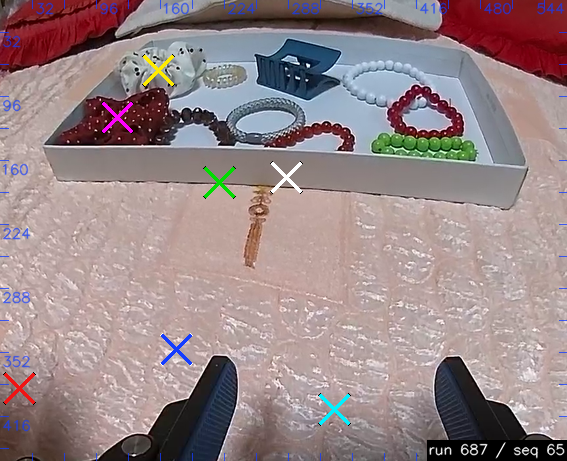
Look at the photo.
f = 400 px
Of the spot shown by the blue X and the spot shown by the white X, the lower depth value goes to the spot shown by the blue X.
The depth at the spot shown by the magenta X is 28.9 cm.
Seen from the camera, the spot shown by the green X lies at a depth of 26.1 cm.
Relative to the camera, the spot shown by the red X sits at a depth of 16.4 cm.
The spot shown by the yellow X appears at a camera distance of 33.0 cm.
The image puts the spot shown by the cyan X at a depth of 15.5 cm.
